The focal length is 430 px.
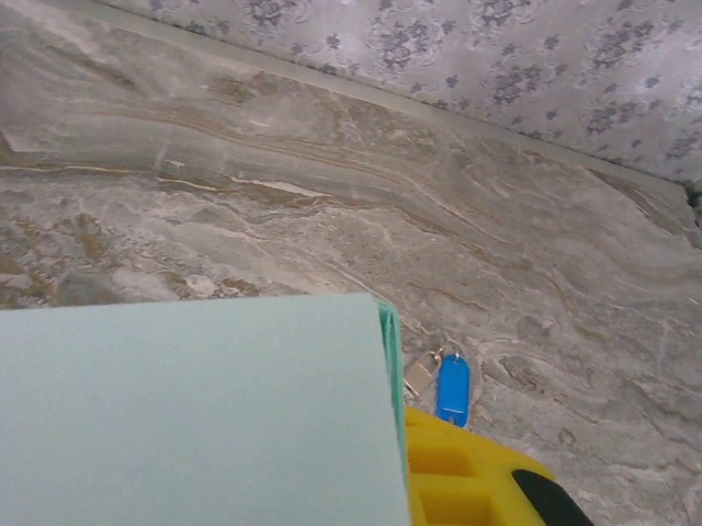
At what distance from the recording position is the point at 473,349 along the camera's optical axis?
303mm

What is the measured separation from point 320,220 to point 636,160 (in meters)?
0.405

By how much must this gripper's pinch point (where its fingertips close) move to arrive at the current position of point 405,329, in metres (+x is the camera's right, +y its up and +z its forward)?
(0.035, -0.009, 0.198)

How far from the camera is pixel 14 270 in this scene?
0.227m

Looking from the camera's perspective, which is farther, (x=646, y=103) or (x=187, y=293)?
(x=646, y=103)

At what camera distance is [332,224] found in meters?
0.306

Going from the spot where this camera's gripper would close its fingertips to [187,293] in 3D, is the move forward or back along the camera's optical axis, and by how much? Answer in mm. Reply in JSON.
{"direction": "forward", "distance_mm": 159}

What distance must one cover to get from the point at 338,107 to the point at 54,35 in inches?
8.13

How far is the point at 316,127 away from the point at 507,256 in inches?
7.34

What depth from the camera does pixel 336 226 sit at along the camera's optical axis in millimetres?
307

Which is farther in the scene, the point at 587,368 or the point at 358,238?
the point at 587,368

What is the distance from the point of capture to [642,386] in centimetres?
34.2

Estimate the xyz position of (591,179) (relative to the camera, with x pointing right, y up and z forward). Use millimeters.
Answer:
(244, 86, 434)

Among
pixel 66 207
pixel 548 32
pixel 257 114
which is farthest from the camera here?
pixel 548 32

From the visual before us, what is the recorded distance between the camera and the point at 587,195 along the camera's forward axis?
42.1cm

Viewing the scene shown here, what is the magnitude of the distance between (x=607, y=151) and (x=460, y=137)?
20.6 cm

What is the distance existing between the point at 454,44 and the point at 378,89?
75mm

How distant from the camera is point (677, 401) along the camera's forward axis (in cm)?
34.7

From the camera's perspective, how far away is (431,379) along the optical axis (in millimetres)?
282

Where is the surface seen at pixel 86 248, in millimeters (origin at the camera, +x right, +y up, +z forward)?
(-153, 9, 243)

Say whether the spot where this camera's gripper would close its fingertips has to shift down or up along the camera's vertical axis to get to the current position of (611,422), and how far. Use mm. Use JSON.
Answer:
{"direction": "down", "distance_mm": 83}

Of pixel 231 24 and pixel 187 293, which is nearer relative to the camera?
pixel 187 293

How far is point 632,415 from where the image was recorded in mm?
326

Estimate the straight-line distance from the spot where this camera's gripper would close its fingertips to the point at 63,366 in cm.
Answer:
5.9

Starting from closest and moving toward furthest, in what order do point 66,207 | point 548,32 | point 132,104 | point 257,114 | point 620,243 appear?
point 66,207 → point 132,104 → point 257,114 → point 548,32 → point 620,243

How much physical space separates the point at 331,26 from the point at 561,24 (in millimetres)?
188

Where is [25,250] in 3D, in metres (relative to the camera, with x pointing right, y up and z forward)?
(-0.179, 0.007, 0.232)
